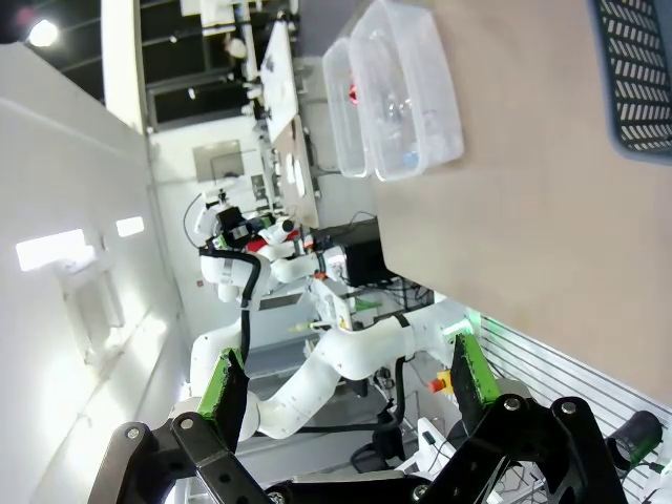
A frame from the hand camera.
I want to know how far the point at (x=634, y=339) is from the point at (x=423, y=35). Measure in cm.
60.0
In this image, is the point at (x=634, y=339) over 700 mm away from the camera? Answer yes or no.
no
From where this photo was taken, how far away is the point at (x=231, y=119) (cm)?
552.9
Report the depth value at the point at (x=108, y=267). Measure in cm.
338.7
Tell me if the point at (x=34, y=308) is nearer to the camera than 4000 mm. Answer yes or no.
yes
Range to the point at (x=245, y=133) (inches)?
221.7
